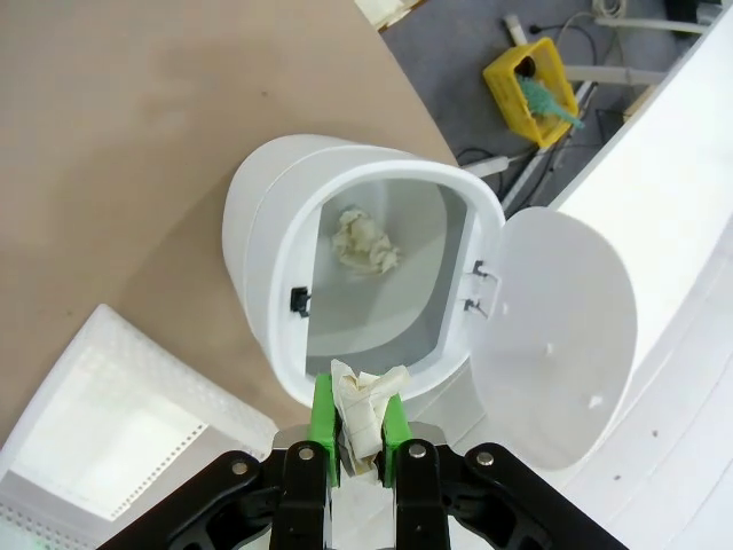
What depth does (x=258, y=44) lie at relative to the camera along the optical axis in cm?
23.9

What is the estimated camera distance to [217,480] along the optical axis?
0.286 feet

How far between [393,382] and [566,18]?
189.9cm

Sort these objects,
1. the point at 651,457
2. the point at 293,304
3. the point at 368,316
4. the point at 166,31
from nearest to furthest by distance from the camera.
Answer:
the point at 293,304 < the point at 166,31 < the point at 368,316 < the point at 651,457

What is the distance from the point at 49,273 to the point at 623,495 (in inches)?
53.03

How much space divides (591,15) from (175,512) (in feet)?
7.063

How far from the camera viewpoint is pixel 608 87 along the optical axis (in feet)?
5.324

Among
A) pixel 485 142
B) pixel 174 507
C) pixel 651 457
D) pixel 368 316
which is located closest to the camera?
pixel 174 507

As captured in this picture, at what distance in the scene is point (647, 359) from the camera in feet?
3.776

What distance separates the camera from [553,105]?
130.6 centimetres

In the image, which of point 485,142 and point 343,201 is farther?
point 485,142

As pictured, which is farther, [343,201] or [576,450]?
[343,201]

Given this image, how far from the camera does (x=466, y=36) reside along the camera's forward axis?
122.8 centimetres

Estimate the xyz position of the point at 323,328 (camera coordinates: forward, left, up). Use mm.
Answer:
(292, 31, -30)

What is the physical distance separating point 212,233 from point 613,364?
0.842ft

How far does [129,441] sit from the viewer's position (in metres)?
0.306

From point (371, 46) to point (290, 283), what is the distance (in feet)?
0.667

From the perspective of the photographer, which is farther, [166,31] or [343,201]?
[343,201]

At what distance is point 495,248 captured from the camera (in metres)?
0.217

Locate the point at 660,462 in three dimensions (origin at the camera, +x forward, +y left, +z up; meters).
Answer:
(0.935, -0.863, -0.519)

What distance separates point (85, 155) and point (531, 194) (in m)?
1.679

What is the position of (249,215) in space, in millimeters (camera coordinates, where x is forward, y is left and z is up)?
(207, 61, 36)

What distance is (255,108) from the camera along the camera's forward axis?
0.846 ft
